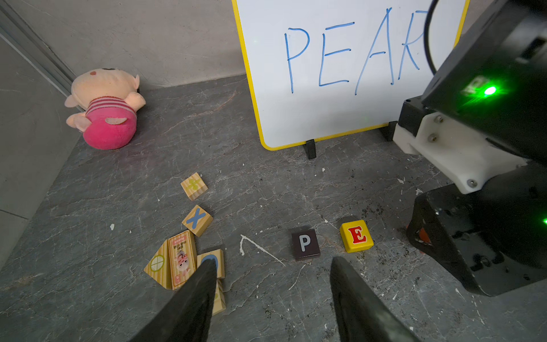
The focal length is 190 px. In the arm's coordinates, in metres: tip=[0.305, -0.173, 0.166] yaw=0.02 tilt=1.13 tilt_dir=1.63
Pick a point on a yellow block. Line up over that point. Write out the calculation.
Yellow block: at (194, 187)
Going straight down, the gripper lands at: (284, 300)
Offset right in the picture ≈ -0.132 m
Offset up in the picture ≈ 0.136 m
Picture right, in the arm's axes = (cos(yaw), sin(yaw)) = (cos(0.02), sin(0.02)) = (1.000, 0.020)
Picture up, in the arm's axes = (-sin(yaw), cos(yaw)) = (-0.020, 1.000)
Move = offset right × picture right + offset up × picture up = -0.132 × (1.000, 0.020) + 0.136 × (-0.020, 1.000) = (-0.135, 0.133) m
New position = tip + move = (0.305, -0.173) + (-0.135, 0.133) = (0.170, -0.040) m
Distance to move = √((-0.135)² + 0.133²) = 0.190 m
Lined up already (within 0.02 m)? 0.190 ≥ 0.02, so no
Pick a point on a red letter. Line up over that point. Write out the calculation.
Red letter: at (356, 230)
Going straight down, the gripper lands at: (284, 300)
Offset right in the picture ≈ 0.090 m
Offset up in the picture ≈ 0.063 m
Picture right, in the arm's axes = (cos(yaw), sin(yaw)) = (cos(0.02), sin(0.02)) = (1.000, 0.020)
Picture up, in the arm's axes = (-sin(yaw), cos(yaw)) = (-0.020, 1.000)
Move = offset right × picture right + offset up × picture up = 0.090 × (1.000, 0.020) + 0.063 × (-0.020, 1.000) = (0.089, 0.065) m
New position = tip + move = (0.305, -0.173) + (0.089, 0.065) = (0.394, -0.108) m
Distance to move = √(0.089² + 0.065²) = 0.110 m
Lined up already (within 0.02 m)? 0.110 ≥ 0.02, so no
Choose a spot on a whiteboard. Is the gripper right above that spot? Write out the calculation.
Whiteboard: at (335, 71)
Going straight down, the gripper lands at: (284, 300)
Offset right in the picture ≈ 0.085 m
Offset up in the picture ≈ 0.240 m
Picture right, in the arm's axes = (cos(yaw), sin(yaw)) = (cos(0.02), sin(0.02)) = (1.000, 0.020)
Picture up, in the arm's axes = (-sin(yaw), cos(yaw)) = (-0.020, 1.000)
Move = offset right × picture right + offset up × picture up = 0.085 × (1.000, 0.020) + 0.240 × (-0.020, 1.000) = (0.080, 0.242) m
New position = tip + move = (0.305, -0.173) + (0.080, 0.242) = (0.385, 0.069) m
Distance to move = √(0.080² + 0.242²) = 0.255 m
Lined up (within 0.02 m)? 0.255 ≥ 0.02, so no
